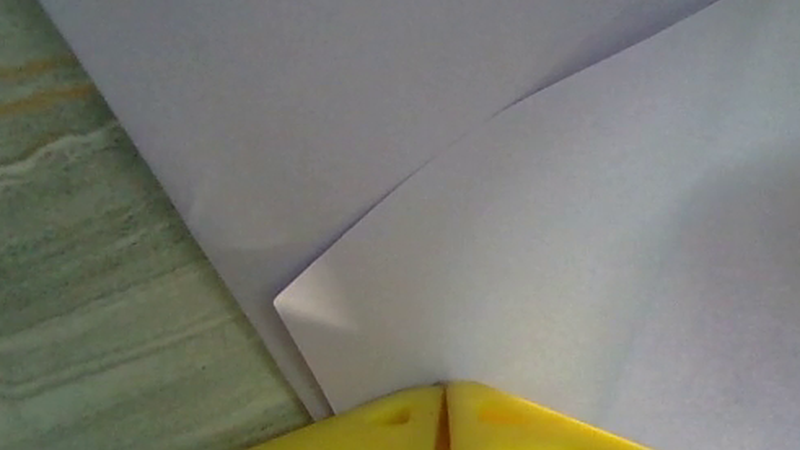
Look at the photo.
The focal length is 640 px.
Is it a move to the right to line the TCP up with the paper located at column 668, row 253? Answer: yep
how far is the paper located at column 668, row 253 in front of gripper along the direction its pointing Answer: About 0.021 meters along the axis.
